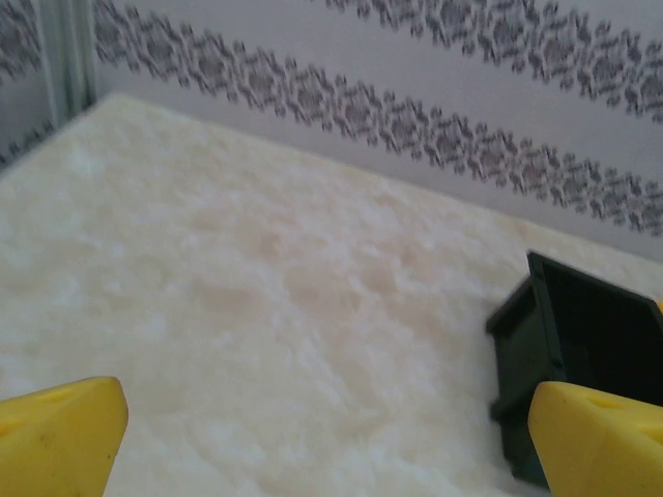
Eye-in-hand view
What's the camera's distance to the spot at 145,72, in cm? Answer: About 48.6 cm
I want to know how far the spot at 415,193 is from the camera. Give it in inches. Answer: About 21.1 in
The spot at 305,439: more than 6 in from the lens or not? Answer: Yes
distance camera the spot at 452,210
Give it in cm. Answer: About 52.8 cm
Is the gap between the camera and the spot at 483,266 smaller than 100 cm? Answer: Yes
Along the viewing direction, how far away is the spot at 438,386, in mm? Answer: About 323 mm
